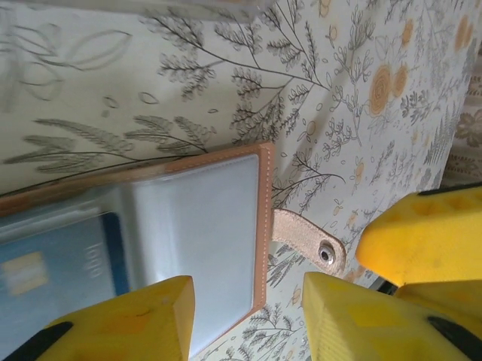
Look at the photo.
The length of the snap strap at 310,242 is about 4.5 centimetres.
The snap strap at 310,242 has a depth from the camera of 15.5 centimetres.
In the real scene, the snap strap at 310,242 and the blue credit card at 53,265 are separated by 11.5 centimetres, point to point.
